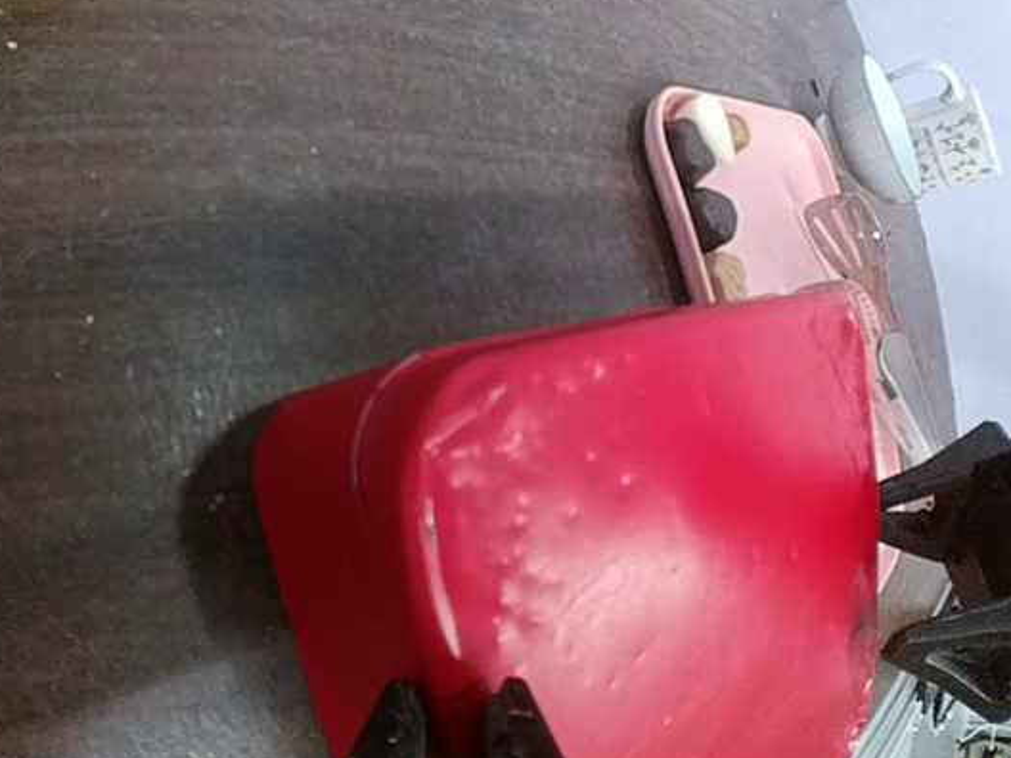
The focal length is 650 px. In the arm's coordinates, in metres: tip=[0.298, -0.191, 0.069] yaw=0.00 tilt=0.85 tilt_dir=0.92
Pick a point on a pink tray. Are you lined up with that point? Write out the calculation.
Pink tray: pixel (782, 173)
Where the gripper would land if lowered vertically: (454, 708)
Gap right in the image: about 0.277 m
Gap up in the image: about 0.222 m
Image right, in the arm's axes = (cos(yaw), sin(yaw)) = (cos(0.00), sin(0.00)) = (1.000, 0.000)
Image up, in the arm's axes = (-sin(yaw), cos(yaw)) = (0.000, 1.000)
Move = gap right * image right + gap up * image up = 0.277 * (1.000, 0.000) + 0.222 * (0.000, 1.000) = (0.277, 0.222) m
New position = tip + move = (0.298, -0.191) + (0.277, 0.222) = (0.575, 0.031) m
Length of the move = sqrt(0.277^2 + 0.222^2) = 0.355 m
Lined up (within 0.02 m)? 0.355 >= 0.02, so no
